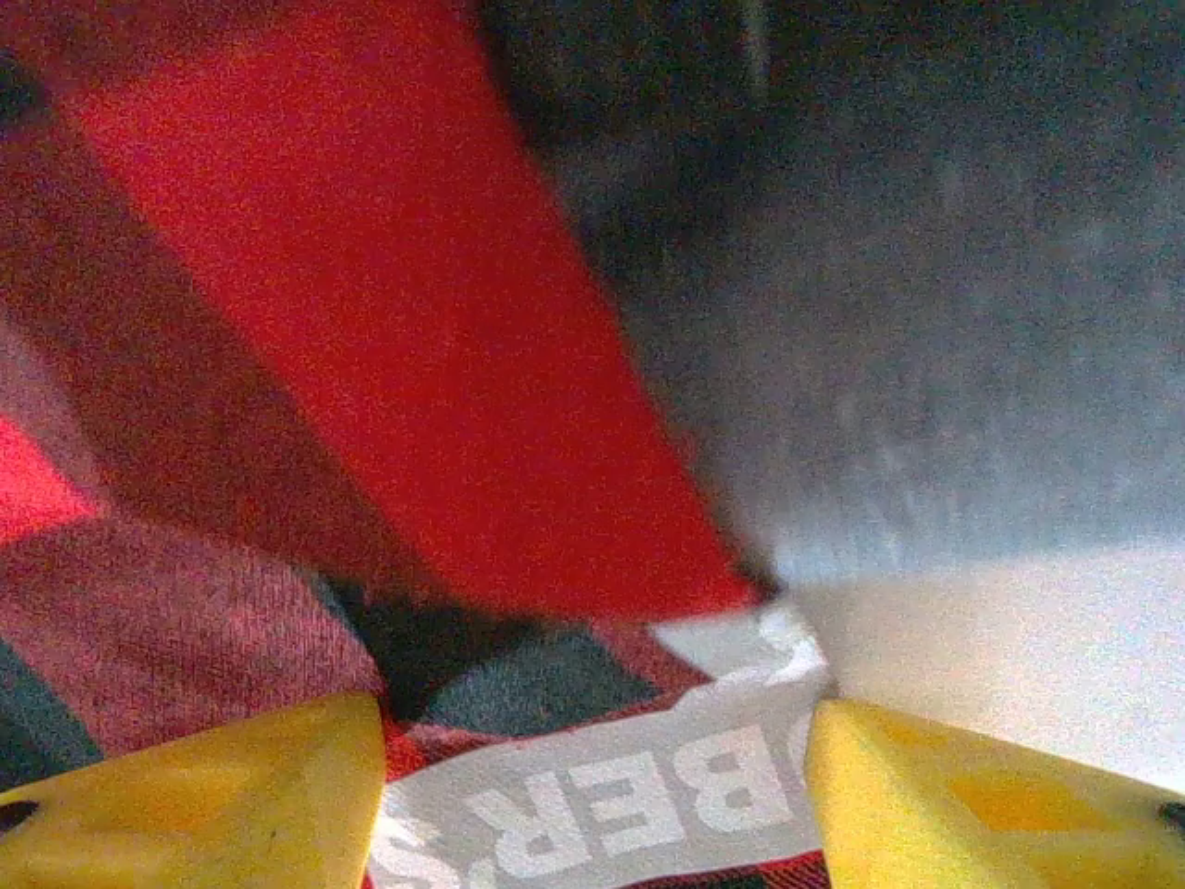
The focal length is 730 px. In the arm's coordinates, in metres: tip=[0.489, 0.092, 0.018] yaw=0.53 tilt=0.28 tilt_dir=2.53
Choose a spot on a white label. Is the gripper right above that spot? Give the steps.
White label: pixel (613, 804)
Going straight down, the gripper lands at: (598, 726)
Gap right in the picture: about 0.001 m
Gap up in the picture: about -0.014 m
Picture right, in the arm's axes = (cos(yaw), sin(yaw)) = (cos(0.53), sin(0.53)) = (0.863, 0.506)
Picture up, in the arm's axes = (-sin(yaw), cos(yaw)) = (-0.506, 0.863)
Move = gap right * picture right + gap up * picture up = 0.001 * (0.863, 0.506) + (-0.014) * (-0.506, 0.863) = (0.008, -0.012) m
Goal = tip + move = (0.489, 0.092) + (0.008, -0.012) = (0.497, 0.080) m
Length of the move = sqrt(0.008^2 + (-0.012)^2) = 0.014 m
Lined up (within 0.02 m)? 0.014 < 0.02, so yes
